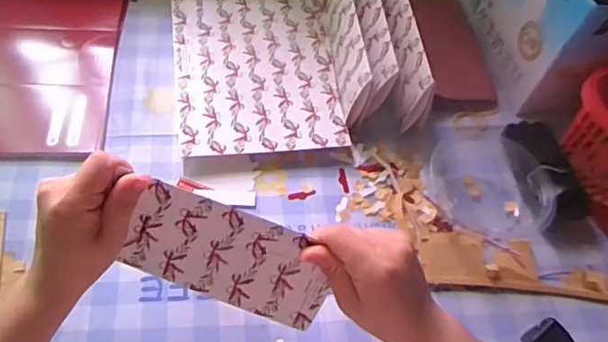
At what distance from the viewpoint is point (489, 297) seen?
498 millimetres

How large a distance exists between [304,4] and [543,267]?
0.393 meters

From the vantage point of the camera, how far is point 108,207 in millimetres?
330

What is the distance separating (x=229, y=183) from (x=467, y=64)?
32.8 cm

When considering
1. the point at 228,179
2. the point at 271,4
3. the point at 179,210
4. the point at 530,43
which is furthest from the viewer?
the point at 271,4

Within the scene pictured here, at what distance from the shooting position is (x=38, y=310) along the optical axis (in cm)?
33.8

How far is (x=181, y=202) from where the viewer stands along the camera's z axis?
1.153ft

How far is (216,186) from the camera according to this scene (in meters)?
0.519

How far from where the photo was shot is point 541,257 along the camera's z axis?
53.1 centimetres

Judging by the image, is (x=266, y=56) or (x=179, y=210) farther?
(x=266, y=56)

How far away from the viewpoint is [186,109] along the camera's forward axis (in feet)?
1.803

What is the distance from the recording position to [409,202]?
1.751ft

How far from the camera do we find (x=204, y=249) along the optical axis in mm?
377

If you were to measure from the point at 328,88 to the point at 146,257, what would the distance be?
295 millimetres

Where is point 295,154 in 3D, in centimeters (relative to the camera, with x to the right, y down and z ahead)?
(-1.0, -1.7, 54.3)

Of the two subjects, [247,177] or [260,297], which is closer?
[260,297]

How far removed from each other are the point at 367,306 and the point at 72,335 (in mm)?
242

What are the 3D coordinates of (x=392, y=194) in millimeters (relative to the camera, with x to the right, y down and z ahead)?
(86, 23, 539)

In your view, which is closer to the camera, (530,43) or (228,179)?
(228,179)

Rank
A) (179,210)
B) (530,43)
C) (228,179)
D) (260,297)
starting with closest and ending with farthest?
(179,210), (260,297), (228,179), (530,43)

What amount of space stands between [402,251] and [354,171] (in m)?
0.198

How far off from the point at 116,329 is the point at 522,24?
1.673ft

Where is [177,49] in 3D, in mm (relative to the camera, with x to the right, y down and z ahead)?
(-143, -137, 584)
